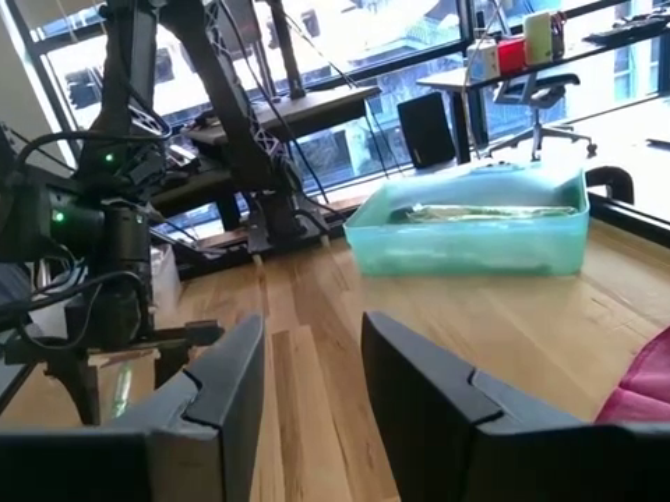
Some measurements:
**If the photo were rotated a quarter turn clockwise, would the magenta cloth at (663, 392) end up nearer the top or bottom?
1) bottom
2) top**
1

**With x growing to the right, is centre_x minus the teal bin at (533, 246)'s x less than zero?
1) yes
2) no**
1

